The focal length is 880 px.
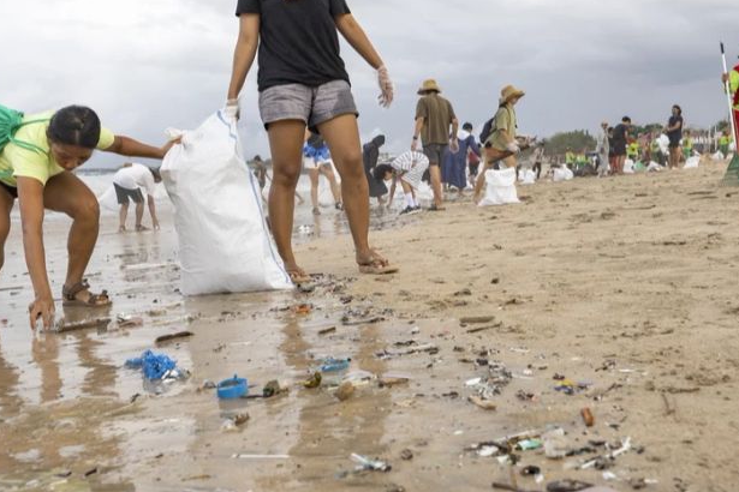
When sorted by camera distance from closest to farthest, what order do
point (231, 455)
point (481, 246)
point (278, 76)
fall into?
point (231, 455)
point (278, 76)
point (481, 246)

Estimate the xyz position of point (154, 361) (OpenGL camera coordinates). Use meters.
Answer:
(-0.66, -0.36, -2.76)

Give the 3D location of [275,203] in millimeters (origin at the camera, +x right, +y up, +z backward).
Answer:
(-487, 223, -4612)

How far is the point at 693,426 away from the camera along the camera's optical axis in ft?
5.94

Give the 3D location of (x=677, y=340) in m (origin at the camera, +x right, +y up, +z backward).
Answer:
(0.88, -0.27, -2.52)

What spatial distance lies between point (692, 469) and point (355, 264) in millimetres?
3735

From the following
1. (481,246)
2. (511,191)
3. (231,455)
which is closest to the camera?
(231,455)

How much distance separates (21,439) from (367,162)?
11.9m

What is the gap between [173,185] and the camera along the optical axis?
4496mm

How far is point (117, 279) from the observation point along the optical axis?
602cm

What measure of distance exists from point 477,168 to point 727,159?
8.33 m

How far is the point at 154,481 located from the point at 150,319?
220 centimetres

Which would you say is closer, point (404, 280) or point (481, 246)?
point (404, 280)

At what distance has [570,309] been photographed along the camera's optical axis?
3112 mm

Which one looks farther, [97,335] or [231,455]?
[97,335]

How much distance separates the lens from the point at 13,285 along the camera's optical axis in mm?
5901

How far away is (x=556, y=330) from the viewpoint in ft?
9.22

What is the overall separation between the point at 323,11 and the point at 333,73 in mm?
322

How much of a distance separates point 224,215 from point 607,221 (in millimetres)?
2968

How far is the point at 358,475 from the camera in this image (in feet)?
5.65

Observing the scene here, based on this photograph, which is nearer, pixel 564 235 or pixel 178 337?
pixel 178 337

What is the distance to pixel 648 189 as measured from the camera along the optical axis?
9.86m

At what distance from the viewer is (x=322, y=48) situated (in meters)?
4.44
